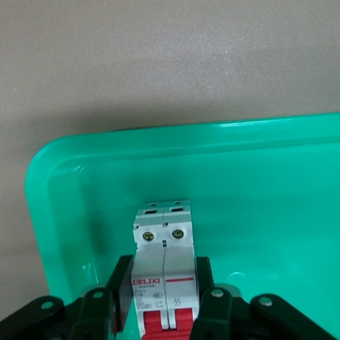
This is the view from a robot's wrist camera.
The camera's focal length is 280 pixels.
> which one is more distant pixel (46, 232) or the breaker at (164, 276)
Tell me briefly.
Looks like pixel (46, 232).
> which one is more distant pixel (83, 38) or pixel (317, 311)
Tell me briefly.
Looks like pixel (317, 311).
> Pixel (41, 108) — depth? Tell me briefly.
I'd say 19.0 centimeters.
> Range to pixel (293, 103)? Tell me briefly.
It's 18.3 centimeters away.
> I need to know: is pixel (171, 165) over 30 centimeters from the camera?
no
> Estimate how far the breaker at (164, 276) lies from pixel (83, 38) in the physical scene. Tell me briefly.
Straight line: 15.4 centimeters.
